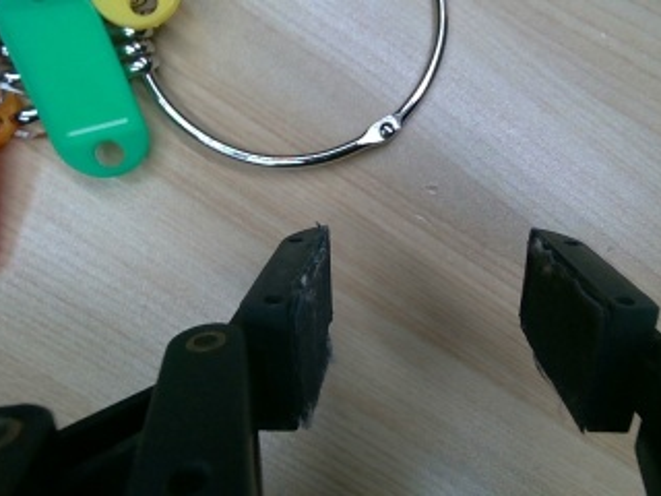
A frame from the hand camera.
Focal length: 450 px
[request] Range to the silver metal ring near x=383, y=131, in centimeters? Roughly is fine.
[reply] 13 cm.
